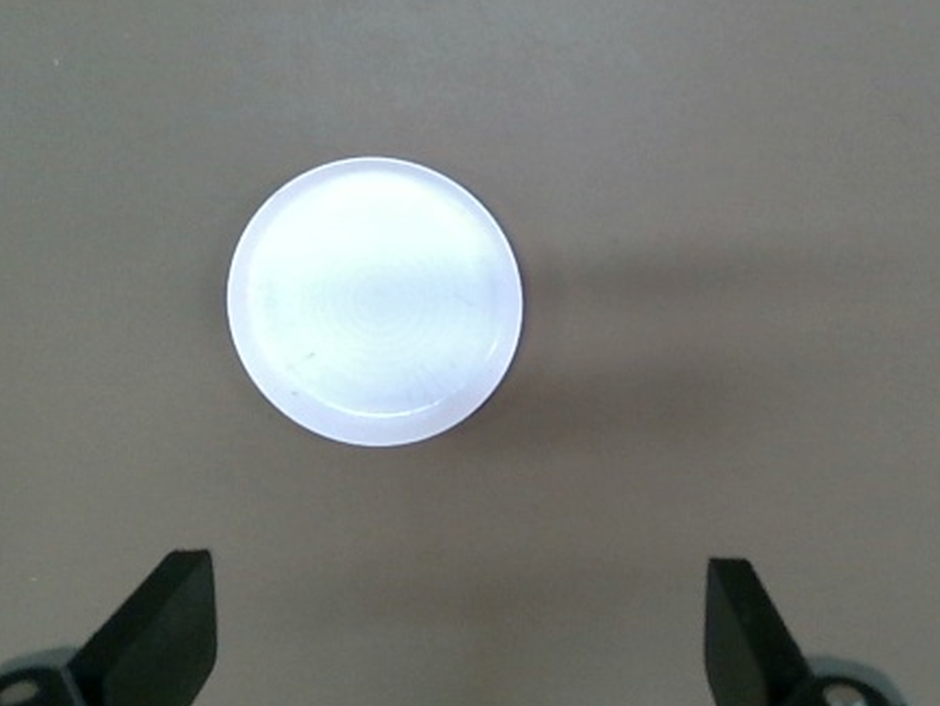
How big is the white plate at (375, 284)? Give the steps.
Physical size ≈ 18.4 cm
Edge pixels: (228, 302), (520, 302)
Size in pixels = 520 - 228 = 292 px
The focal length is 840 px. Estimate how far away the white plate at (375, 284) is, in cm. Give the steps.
Distance = focal length × physical size / size in pixels = 840 × 18.4 / 292 = 52.9 cm
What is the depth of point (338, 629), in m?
0.579
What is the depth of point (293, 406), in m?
0.543
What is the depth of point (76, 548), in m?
0.568
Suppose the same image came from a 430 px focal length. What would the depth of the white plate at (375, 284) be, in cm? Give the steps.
Distance = focal length × physical size / size in pixels = 430 × 18.4 / 292 = 27.1 cm
